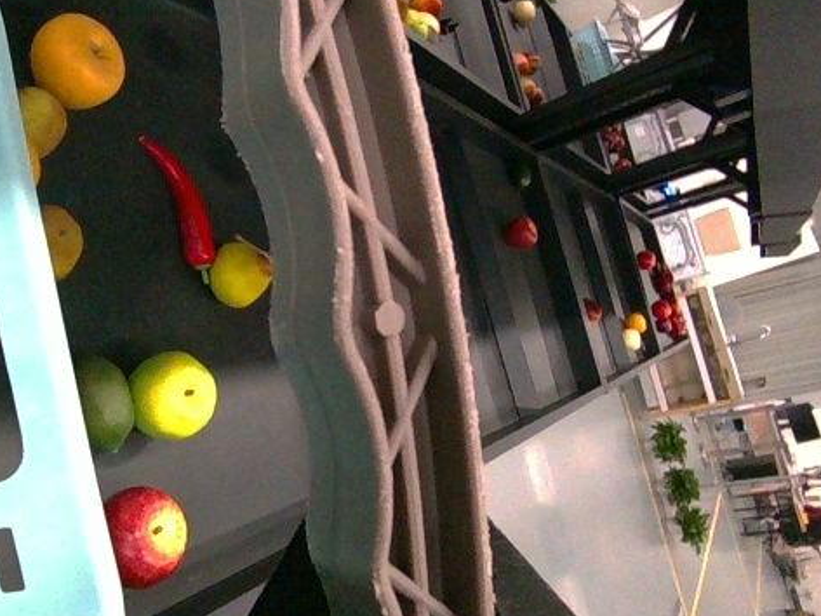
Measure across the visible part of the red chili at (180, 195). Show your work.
Actual size ≈ 13.3 cm
Edge pixels: (161, 145), (208, 267)
Apparent size = √((208 - 161)² + (267 - 145)²) = 131 px
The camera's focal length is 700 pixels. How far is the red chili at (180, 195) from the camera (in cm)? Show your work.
Distance = focal length × actual size / apparent size = 700 × 13.3 / 131 = 71.1 cm
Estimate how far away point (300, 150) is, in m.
0.068
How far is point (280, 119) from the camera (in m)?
0.069
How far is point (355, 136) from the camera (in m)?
0.071
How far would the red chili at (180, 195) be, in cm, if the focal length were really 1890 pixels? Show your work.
Distance = focal length × actual size / apparent size = 1890 × 13.3 / 131 = 191.9 cm
